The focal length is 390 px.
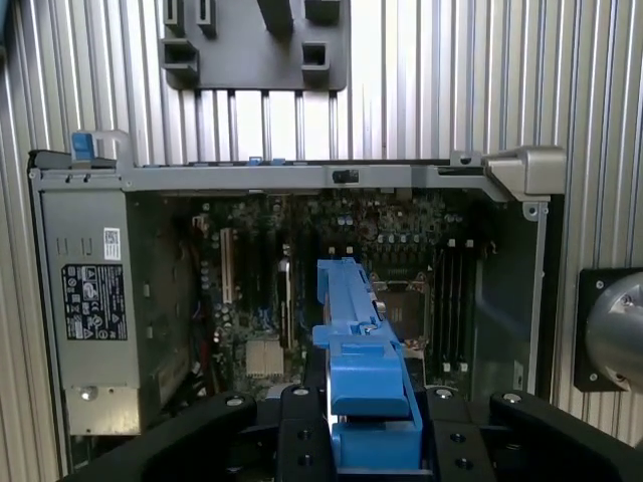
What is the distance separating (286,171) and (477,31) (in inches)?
12.40

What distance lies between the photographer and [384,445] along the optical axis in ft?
0.299

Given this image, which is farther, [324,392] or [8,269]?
[8,269]

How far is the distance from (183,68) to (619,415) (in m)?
0.685

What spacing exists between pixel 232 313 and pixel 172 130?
22.9 cm

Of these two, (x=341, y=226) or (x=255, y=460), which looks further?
(x=341, y=226)

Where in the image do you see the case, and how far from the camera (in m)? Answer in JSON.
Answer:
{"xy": [302, 178], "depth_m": 0.298}

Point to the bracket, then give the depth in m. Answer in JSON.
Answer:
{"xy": [367, 383], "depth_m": 0.097}

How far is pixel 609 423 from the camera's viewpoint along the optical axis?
513 mm

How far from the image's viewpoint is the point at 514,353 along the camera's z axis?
367 millimetres

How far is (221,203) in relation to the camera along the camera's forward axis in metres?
0.451

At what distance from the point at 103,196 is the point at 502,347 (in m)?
0.391

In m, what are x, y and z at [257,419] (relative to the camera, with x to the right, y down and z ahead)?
(-0.017, 0.045, 0.101)

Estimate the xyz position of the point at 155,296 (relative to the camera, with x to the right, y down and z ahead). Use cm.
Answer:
(-15.3, 4.9, 35.7)

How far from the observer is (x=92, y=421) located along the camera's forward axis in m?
0.332

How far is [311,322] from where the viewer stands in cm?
46.5

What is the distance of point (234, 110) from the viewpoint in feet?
1.507

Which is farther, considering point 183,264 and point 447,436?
point 183,264

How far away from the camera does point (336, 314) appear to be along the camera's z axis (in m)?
0.150
